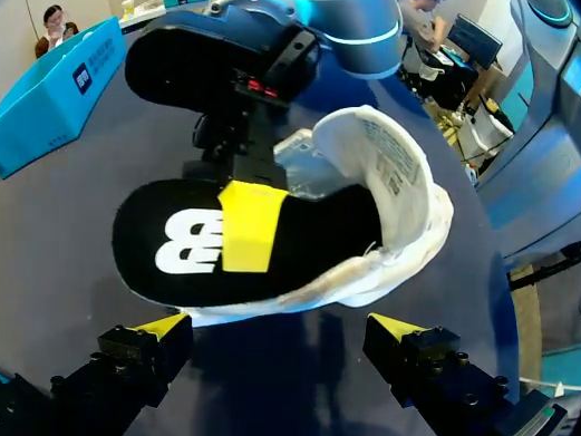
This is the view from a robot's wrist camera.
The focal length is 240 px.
**Question:** Let me know the depth of the surface at (192, 371). (Unit: meters) Leave out the unit.
**Answer:** 0.161

**Question:** Let me know the depth of the surface at (458, 105). (Unit: meters) Leave out the unit.
**Answer:** 1.759

**Question:** Let me know the depth of the surface at (147, 166). (Unit: meters) Leave out the unit.
**Answer:** 0.250

**Question:** Let me know the depth of the surface at (433, 145). (Unit: meters) Leave out the unit.
**Answer:** 0.328

**Question:** Let me know the depth of the surface at (223, 384). (Unit: meters) Leave out the unit.
**Answer:** 0.160

